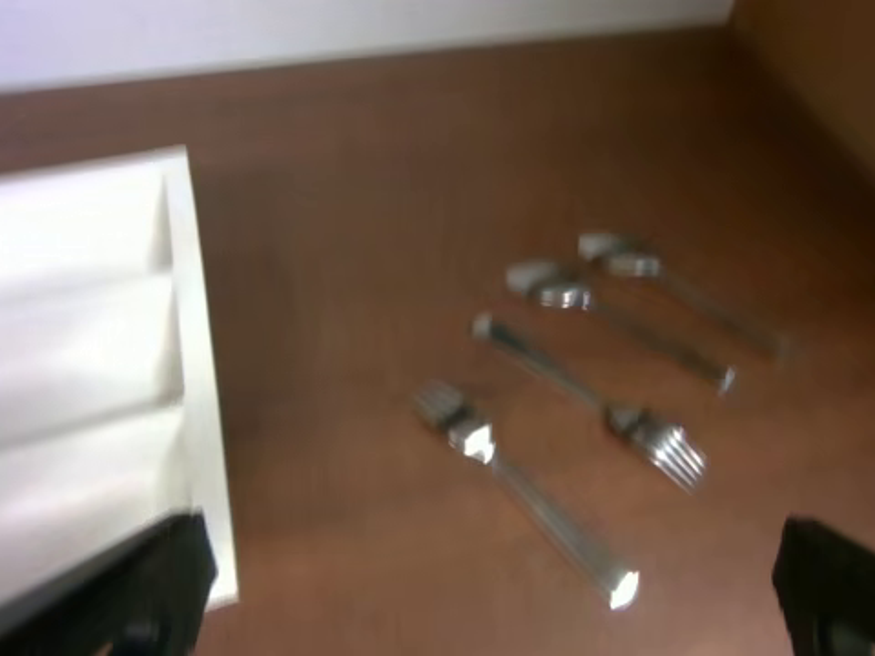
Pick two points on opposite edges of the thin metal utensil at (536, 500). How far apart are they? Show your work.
Physical size ≈ 18.5 cm
Opposite edges: (425, 387), (632, 598)
Size in pixels = √((632 − 425)² + (598 − 387)²) = 296 px
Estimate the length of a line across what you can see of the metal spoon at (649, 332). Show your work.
Physical size ≈ 18.9 cm
Opposite edges: (511, 266), (734, 374)
Size in pixels = √((734 − 511)² + (374 − 266)²) = 248 px
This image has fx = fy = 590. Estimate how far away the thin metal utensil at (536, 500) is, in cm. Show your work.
Distance from the camera = focal length × physical size ÷ size in pixels = 590 × 18.5 ÷ 296 = 36.9 cm
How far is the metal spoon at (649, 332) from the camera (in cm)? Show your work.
Distance from the camera = focal length × physical size ÷ size in pixels = 590 × 18.9 ÷ 248 = 45.0 cm
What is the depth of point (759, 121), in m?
0.619
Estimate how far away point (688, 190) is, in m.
0.549
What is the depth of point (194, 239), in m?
0.418
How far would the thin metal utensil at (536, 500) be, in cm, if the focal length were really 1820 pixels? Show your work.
Distance from the camera = focal length × physical size ÷ size in pixels = 1820 × 18.5 ÷ 296 = 113.8 cm
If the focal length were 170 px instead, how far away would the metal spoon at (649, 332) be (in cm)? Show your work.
Distance from the camera = focal length × physical size ÷ size in pixels = 170 × 18.9 ÷ 248 = 13.0 cm
